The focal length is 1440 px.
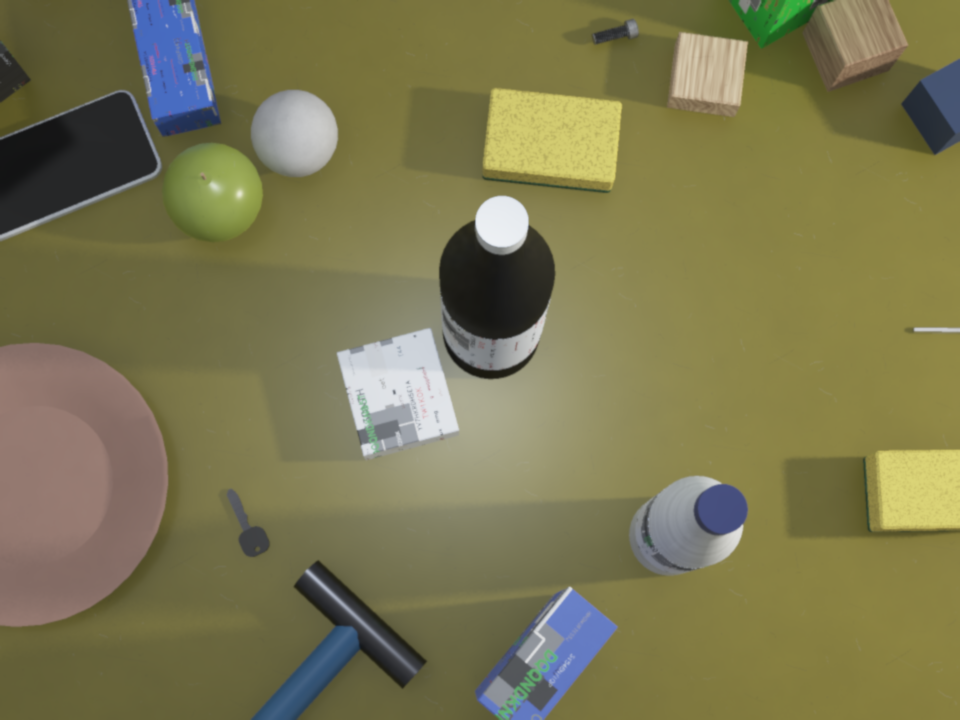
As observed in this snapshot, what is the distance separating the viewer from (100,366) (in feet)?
3.575

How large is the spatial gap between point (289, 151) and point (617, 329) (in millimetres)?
286

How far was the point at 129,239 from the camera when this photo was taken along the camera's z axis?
3.712 ft

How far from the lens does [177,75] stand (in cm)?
111.3

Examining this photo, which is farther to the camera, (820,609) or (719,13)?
(719,13)

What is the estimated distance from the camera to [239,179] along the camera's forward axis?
107.7 centimetres

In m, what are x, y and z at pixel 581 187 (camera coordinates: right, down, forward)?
(0.080, -0.136, 1.135)

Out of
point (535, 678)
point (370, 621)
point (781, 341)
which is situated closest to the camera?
point (535, 678)

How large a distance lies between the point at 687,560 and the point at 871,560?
0.217 meters

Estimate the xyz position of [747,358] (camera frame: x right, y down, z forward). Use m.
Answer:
(0.208, -0.001, 1.119)

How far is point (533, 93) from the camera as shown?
1126mm

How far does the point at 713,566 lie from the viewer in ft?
3.572

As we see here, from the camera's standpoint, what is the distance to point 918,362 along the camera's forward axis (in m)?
1.121

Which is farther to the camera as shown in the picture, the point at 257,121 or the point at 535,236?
the point at 257,121

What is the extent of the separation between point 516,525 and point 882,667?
29.3 centimetres

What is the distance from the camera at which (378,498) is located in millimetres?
1095

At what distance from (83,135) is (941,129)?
673 millimetres
